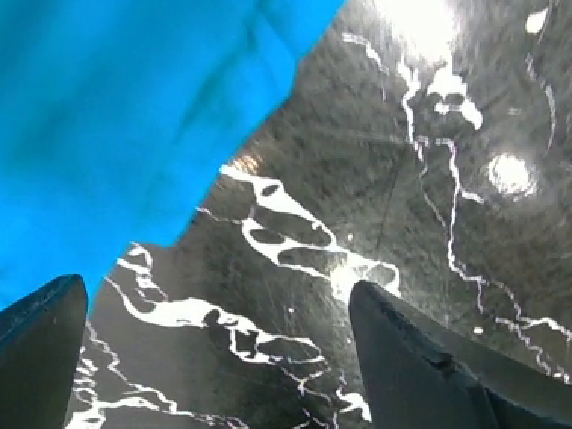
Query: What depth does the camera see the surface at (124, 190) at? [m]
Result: 0.177 m
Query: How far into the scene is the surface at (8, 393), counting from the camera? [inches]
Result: 3.7 in
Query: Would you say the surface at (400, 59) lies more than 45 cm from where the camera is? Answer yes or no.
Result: No
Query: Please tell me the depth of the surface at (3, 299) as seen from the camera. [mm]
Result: 187 mm
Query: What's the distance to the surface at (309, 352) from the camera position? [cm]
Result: 25.5 cm
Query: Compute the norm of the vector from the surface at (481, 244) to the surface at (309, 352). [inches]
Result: 3.3 in
